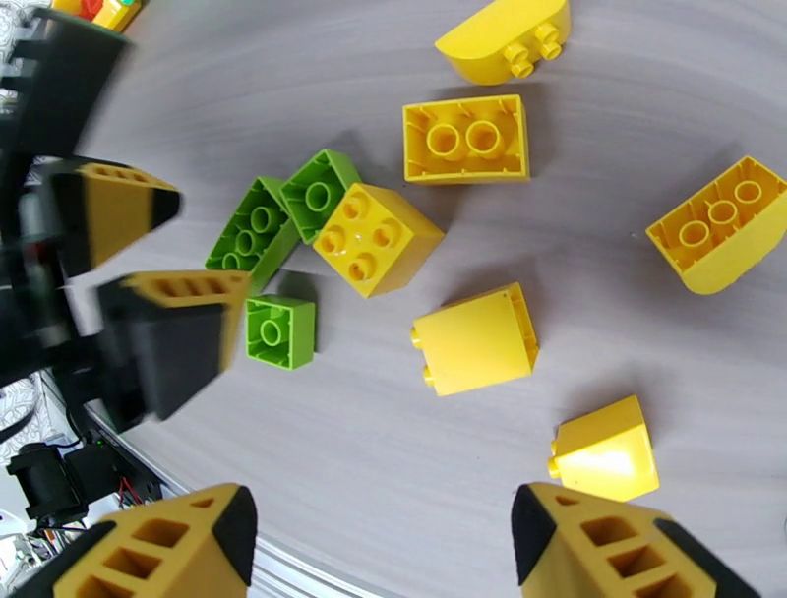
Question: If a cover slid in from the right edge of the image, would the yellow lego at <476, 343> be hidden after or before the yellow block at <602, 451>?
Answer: After

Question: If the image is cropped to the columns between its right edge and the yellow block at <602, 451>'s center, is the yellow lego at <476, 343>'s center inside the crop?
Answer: No

